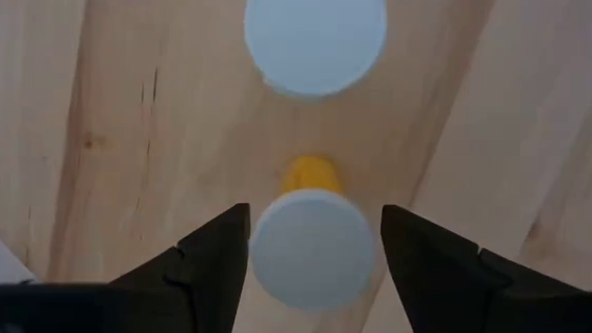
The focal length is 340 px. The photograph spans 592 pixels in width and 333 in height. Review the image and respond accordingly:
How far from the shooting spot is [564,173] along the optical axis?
13.0 cm

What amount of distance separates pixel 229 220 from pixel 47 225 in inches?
3.79

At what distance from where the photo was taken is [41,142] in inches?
5.06

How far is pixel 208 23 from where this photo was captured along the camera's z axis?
4.70 inches

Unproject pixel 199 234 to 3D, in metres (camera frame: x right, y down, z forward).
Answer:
(-0.023, 0.016, 0.080)

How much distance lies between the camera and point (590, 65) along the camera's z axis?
0.122 metres

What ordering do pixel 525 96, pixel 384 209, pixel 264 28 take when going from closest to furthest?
pixel 264 28, pixel 384 209, pixel 525 96

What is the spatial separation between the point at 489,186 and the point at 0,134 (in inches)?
7.53

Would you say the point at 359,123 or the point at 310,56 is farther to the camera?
the point at 359,123

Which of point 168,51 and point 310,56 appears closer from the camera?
point 310,56

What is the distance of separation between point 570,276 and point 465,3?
0.382 feet

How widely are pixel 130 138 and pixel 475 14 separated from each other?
134 mm

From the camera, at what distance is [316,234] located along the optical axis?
0.249 ft

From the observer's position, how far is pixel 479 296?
61mm

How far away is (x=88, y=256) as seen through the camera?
0.454ft

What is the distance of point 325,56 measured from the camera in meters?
0.063

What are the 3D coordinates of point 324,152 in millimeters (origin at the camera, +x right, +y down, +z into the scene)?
(11, -5, 129)

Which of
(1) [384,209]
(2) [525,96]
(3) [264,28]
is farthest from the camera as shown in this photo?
(2) [525,96]

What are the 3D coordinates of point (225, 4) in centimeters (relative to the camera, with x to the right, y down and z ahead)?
(-2.5, -5.8, 11.8)

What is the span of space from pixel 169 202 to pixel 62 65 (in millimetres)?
65

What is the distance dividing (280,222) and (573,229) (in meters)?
0.128

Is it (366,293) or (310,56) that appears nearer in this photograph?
(310,56)

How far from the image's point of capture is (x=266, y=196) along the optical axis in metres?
0.133
